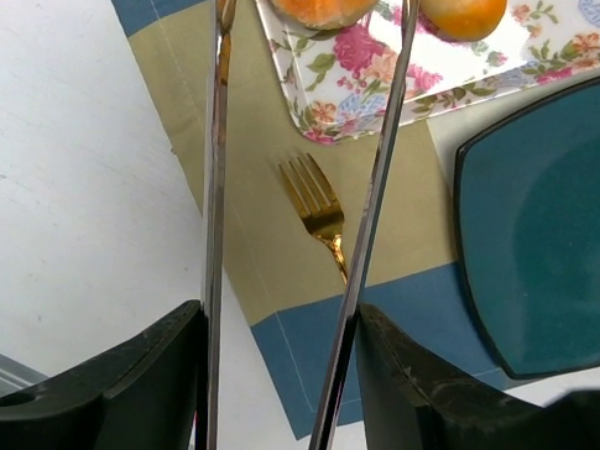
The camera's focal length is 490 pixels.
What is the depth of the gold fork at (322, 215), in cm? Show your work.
Real span ≈ 2.6 cm
Edge pixels: (305, 226), (340, 205)
Apparent span = √((340 - 305)² + (226 - 205)²) = 41 px
Depth = focal length × real span / apparent span = 490 × 2.6 / 41 = 31.1 cm
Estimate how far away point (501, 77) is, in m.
0.276
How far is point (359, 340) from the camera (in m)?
0.131
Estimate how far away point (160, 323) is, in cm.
12.4
